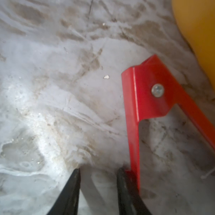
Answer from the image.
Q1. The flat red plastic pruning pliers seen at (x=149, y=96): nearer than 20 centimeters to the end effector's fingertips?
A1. yes

